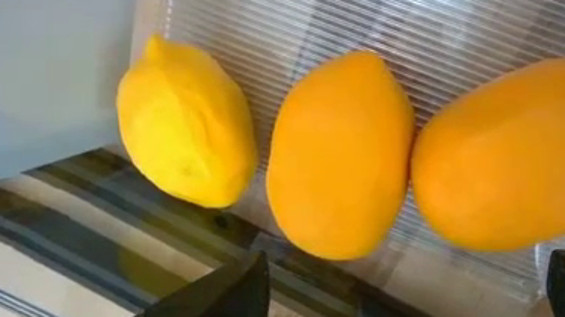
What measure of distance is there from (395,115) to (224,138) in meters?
0.07

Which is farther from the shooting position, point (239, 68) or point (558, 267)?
point (239, 68)

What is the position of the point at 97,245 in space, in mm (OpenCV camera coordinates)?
(-98, 48, 281)

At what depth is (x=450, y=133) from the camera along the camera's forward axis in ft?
0.49

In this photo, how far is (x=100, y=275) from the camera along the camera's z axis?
0.27 meters

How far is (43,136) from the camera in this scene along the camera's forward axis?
20.0cm

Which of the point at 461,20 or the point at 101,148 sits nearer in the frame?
the point at 461,20

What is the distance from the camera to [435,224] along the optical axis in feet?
0.52

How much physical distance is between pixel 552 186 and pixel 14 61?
173 millimetres

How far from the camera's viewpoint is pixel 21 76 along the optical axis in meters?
0.18

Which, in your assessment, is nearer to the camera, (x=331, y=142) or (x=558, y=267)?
(x=558, y=267)

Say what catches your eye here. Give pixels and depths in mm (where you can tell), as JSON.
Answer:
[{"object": "clear tub", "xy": [481, 52]}, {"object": "lemon", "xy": [186, 123], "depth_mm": 190}]

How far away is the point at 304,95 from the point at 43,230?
18.9 centimetres

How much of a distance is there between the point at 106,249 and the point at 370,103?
18.5 cm

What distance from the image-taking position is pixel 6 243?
0.29 meters

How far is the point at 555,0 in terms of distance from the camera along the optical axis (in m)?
0.16

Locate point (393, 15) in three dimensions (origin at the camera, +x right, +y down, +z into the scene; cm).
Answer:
(4.3, -5.5, 18.8)

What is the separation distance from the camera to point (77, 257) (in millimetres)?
278
